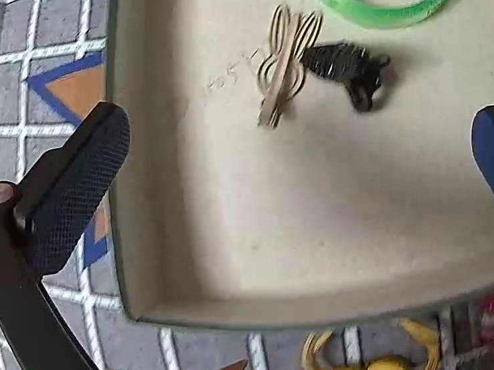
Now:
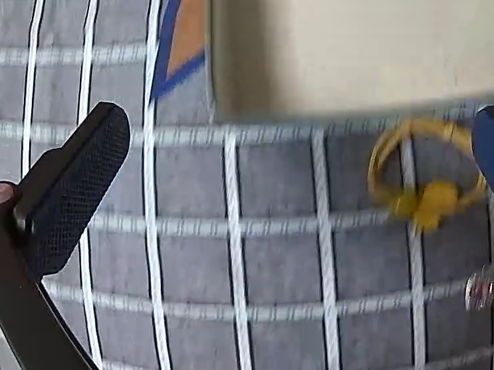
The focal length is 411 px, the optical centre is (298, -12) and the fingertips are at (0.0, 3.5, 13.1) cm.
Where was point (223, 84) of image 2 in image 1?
[137, 275]
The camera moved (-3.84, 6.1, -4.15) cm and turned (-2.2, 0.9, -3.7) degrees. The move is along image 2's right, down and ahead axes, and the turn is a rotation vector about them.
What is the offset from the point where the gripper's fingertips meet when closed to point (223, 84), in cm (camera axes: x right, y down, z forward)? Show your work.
Match in image 1: (137, 275)
Lens distortion: too large to triangulate
Depth by eye ≈ 16.4 cm
Right of the camera = (x − centre x) × depth / focal length = (223 − 298) × 16.4 / 411 = -3.0 cm
Down from the camera = (y − centre y) × depth / focal length = (84 − (-12)) × 16.4 / 411 = 3.8 cm
From the fingertips = (right, down, depth) − fingertips = (-3.0, 3.8, 16.4) − (0.0, 3.5, 13.1) = (-3.0, 0.3, 3.3) cm
If I closed now, would that point be between the fingertips? no
